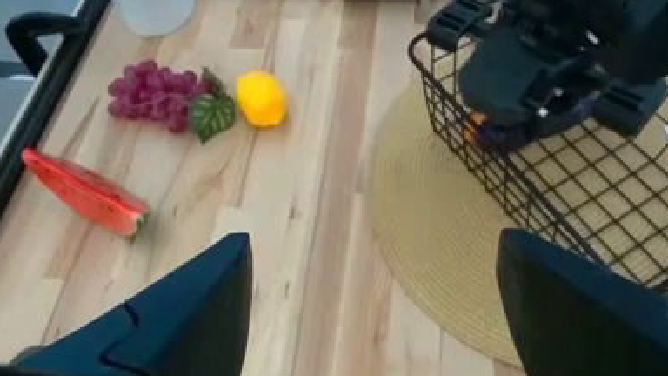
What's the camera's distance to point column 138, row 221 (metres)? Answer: 0.496 metres.
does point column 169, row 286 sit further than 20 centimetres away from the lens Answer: No.
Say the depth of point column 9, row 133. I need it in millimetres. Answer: 616 millimetres.
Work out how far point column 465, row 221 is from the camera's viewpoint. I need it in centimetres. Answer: 53.7 centimetres.
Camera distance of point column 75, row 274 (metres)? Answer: 0.536 metres.
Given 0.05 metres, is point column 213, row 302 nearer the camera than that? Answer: No.
